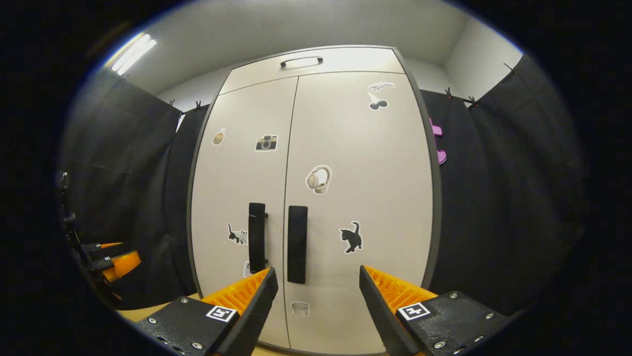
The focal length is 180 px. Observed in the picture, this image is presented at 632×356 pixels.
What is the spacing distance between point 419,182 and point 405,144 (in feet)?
0.268

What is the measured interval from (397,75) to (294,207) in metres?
0.408

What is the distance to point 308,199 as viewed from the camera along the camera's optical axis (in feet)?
1.003

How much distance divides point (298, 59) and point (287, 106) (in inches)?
8.52

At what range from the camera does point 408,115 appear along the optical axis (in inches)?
11.71

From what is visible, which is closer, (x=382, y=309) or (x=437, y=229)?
(x=382, y=309)

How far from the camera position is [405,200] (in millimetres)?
269

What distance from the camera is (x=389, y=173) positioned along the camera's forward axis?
285 millimetres

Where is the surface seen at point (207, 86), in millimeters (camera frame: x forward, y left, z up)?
(1687, 1407, 1377)

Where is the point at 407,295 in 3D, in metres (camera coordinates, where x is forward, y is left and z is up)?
(0.080, -0.060, -0.086)

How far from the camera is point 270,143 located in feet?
1.135

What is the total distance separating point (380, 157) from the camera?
0.294 metres

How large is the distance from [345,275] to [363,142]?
270mm

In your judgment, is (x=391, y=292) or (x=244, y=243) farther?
(x=244, y=243)

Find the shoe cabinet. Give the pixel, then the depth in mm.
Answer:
(316, 150), 322 mm

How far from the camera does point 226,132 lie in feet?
1.250

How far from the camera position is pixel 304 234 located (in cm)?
25.8

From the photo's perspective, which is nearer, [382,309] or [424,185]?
[382,309]
